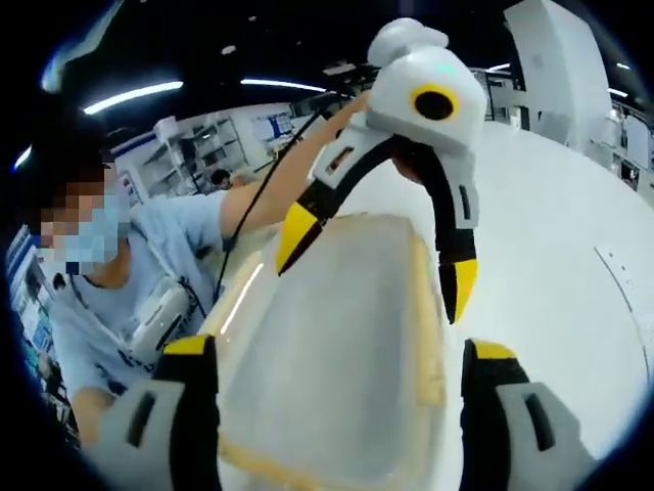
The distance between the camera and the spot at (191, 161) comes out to 3.0 m.
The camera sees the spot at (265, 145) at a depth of 5.6 m.
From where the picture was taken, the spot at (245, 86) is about 3.6 m away.
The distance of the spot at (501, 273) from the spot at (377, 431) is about 0.2 m.
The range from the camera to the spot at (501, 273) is 0.2 m.
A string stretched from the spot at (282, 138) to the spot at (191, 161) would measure 3.7 m.
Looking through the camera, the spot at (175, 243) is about 0.3 m away.
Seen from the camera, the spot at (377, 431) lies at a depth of 0.1 m.
